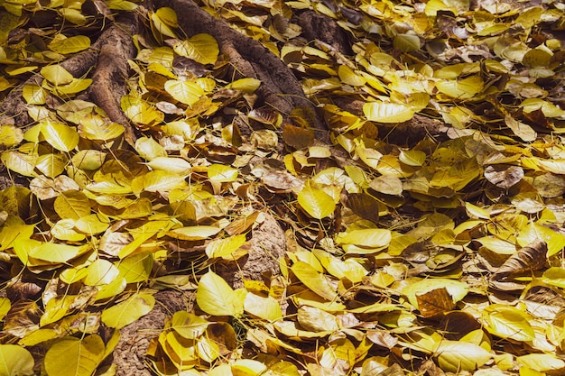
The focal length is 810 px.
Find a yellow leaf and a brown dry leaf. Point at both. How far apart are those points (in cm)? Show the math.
Yellow leaf: at (460, 356), depth ≈ 112.5 cm
Brown dry leaf: at (523, 261), depth ≈ 126.3 cm
Difference across the image ≈ 17.6 cm
Depth difference = 126.3 - 112.5 = 13.8 cm
Straight-line distance = √(difference across the image² + depth difference²) = √(17.6² + 13.8²) = 22.4 cm
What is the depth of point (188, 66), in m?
1.55
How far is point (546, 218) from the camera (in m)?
1.38
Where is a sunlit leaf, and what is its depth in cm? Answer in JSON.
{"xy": [435, 284], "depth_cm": 122.9}
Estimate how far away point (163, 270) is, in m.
1.19
